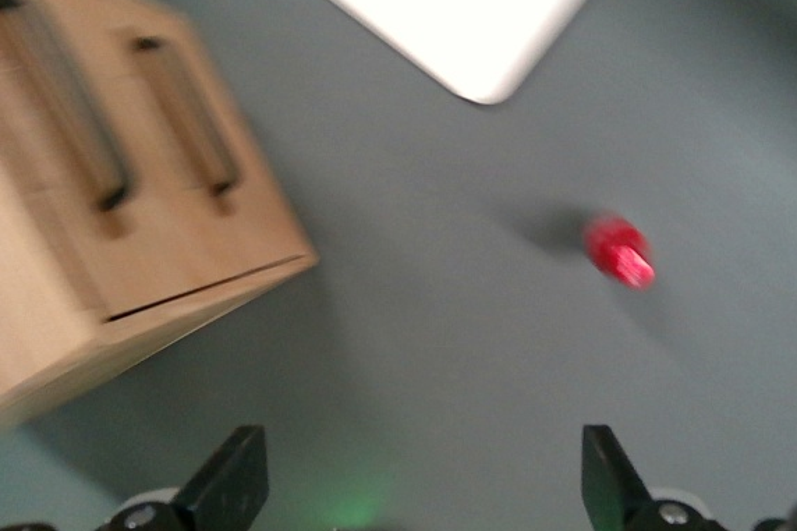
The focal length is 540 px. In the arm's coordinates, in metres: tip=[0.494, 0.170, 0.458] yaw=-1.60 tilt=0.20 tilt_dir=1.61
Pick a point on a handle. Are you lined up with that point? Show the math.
Handle: pixel (29, 34)
Where the gripper would land: (526, 238)
Gap right in the picture: about -0.332 m
Gap up in the picture: about 0.180 m
Picture right, in the arm's axes = (cos(yaw), sin(yaw)) = (cos(-1.60), sin(-1.60)) = (-0.029, -1.000)
Picture up, in the arm's axes = (-sin(yaw), cos(yaw)) = (1.000, -0.029)
Move = gap right * picture right + gap up * picture up = -0.332 * (-0.029, -1.000) + 0.180 * (1.000, -0.029) = (0.190, 0.327) m
New position = tip + move = (0.494, 0.170) + (0.190, 0.327) = (0.684, 0.497) m
Distance to move = sqrt(0.190^2 + 0.327^2) = 0.378 m
Lined up (within 0.02 m)? 0.378 >= 0.02, so no
